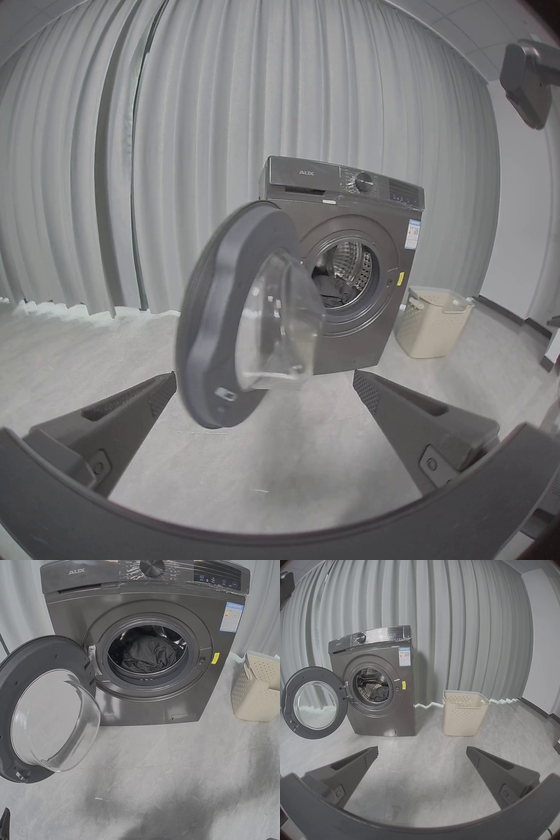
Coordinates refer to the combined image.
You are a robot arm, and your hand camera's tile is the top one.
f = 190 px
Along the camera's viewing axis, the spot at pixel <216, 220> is 100.1 cm out.
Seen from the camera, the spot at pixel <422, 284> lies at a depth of 151.4 cm.
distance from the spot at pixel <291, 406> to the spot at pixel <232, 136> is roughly 133.1 cm
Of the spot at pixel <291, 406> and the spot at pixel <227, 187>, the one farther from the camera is the spot at pixel <227, 187>.
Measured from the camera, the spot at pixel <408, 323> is 97.7 cm away.
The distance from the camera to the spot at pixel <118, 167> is 71.8 cm.
